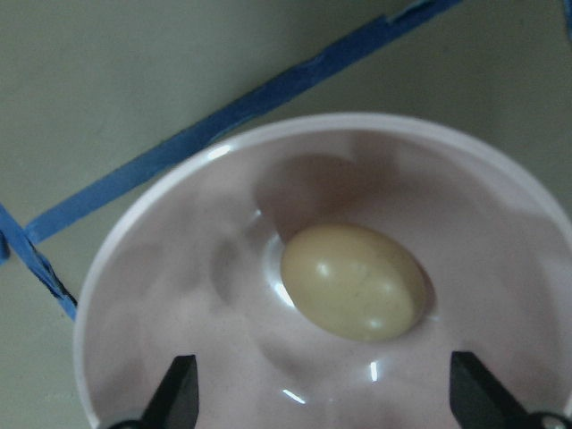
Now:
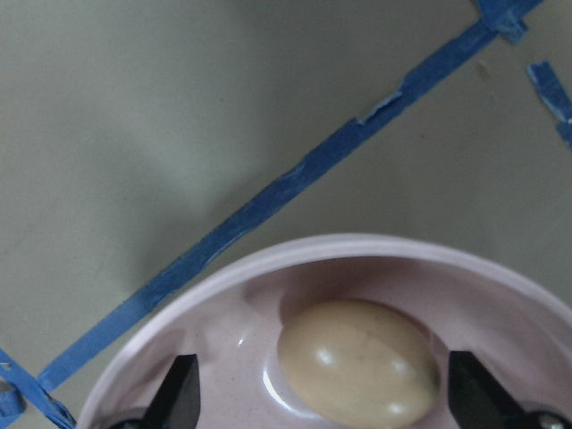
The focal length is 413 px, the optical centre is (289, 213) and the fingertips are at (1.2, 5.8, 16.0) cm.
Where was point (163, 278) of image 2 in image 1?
[163, 149]
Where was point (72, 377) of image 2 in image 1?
[59, 233]
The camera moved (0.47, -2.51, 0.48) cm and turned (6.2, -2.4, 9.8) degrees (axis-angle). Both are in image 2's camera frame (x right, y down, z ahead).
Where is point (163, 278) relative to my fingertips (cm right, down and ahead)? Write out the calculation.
Match in image 1: (163, 149)
Lens distortion: small
Without the rotation = (163, 149) rotated by (-6.2, 2.4, -9.8) degrees = (177, 215)
Shift in y = 215 − 278 = -63 px
Pixels from centre = 215 − 213 = 2 px
Depth = (focal length × move down − pixels from centre × move ahead) ÷ shift = (413 × (-2.51) − 2 × 0.48) ÷ (-63) = (-1036.63 − 0.96) ÷ (-63) = -1037.59 ÷ (-63) = 16.5 cm
Right of the camera = (x − centre x) × depth ÷ focal length = (163 − 289) × 16.5 ÷ 413 = -5.0 cm
Down from the camera = (y − centre y) × depth ÷ focal length = (278 − 213) × 16.5 ÷ 413 = 2.6 cm
Offset = (right, down, depth) − fingertips = (-5.0, 2.6, 16.5) − (1.2, 5.8, 16.0) = (-6.2, -3.2, 0.5) cm
Is that point where the fingertips would close? no
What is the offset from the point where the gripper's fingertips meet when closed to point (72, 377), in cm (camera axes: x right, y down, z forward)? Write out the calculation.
Match in image 1: (59, 233)
Lens distortion: small
Without the rotation = (59, 233) rotated by (-6.2, 2.4, -9.8) degrees = (88, 314)
Shift in y = 314 − 377 = -63 px
Pixels from centre = 314 − 213 = 101 px
Depth = (focal length × move down − pixels from centre × move ahead) ÷ shift = (413 × (-2.51) − 101 × 0.48) ÷ (-63) = (-1036.63 − 48.48) ÷ (-63) = -1085.11 ÷ (-63) = 17.2 cm
Right of the camera = (x − centre x) × depth ÷ focal length = (72 − 289) × 17.2 ÷ 413 = -9.0 cm
Down from the camera = (y − centre y) × depth ÷ focal length = (377 − 213) × 17.2 ÷ 413 = 6.8 cm
Offset = (right, down, depth) − fingertips = (-9.0, 6.8, 17.2) − (1.2, 5.8, 16.0) = (-10.2, 1.0, 1.2) cm
Is that point where the fingertips would close? no
